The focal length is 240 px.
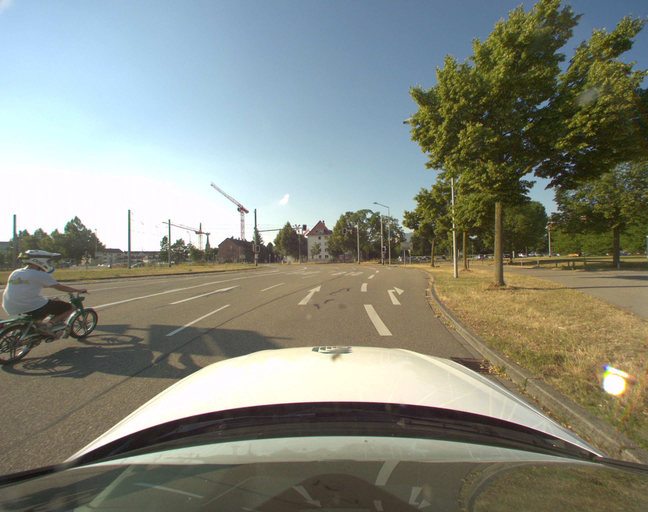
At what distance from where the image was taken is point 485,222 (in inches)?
469

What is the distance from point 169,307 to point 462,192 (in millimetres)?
10438

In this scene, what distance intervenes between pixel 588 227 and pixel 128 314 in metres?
25.5

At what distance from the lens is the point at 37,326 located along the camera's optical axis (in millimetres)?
3720

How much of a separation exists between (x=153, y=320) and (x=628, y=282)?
17.0m

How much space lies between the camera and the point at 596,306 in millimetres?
6296

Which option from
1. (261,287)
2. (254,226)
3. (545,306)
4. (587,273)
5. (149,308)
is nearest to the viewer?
(545,306)

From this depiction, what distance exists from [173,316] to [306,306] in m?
3.59

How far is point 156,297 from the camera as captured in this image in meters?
9.58

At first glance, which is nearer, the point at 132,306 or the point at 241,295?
the point at 132,306

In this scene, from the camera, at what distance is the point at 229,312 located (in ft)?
22.4

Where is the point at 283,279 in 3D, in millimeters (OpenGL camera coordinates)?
(-3030, -1647, -16143)

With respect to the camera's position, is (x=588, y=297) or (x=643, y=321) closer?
(x=643, y=321)

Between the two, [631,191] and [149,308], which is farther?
[631,191]

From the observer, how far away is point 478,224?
39.3 ft

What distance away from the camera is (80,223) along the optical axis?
6823 cm

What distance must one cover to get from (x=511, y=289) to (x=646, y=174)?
14.4 m

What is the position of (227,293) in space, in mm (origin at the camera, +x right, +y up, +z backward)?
(-4273, -1630, -10276)

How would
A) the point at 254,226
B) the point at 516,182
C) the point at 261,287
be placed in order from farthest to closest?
the point at 254,226
the point at 261,287
the point at 516,182

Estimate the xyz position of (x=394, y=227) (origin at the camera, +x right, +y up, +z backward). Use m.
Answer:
(18.98, 7.71, -69.57)

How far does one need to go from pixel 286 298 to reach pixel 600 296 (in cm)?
1013

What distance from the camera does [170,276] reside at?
18.8 meters

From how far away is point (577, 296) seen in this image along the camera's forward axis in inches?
302
